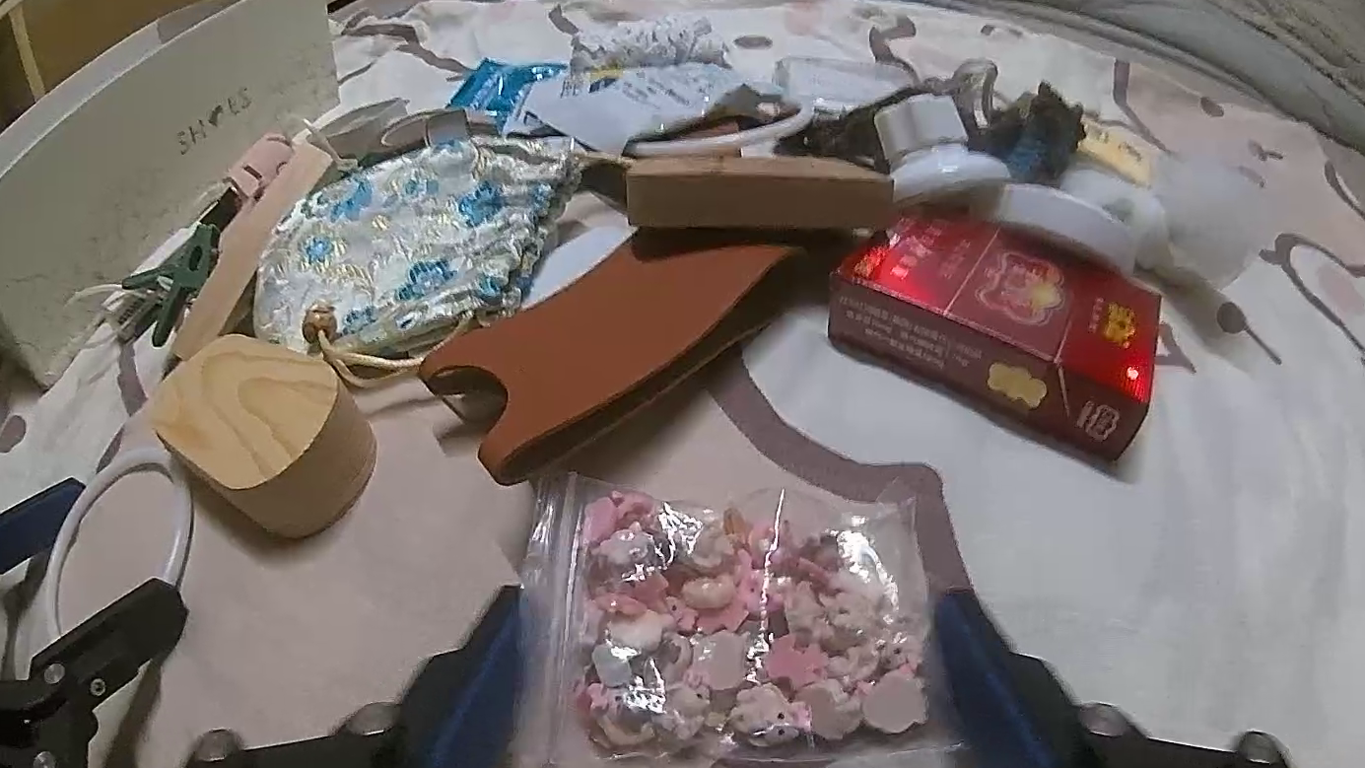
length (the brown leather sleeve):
0.09 m
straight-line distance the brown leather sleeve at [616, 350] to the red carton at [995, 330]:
0.09 m
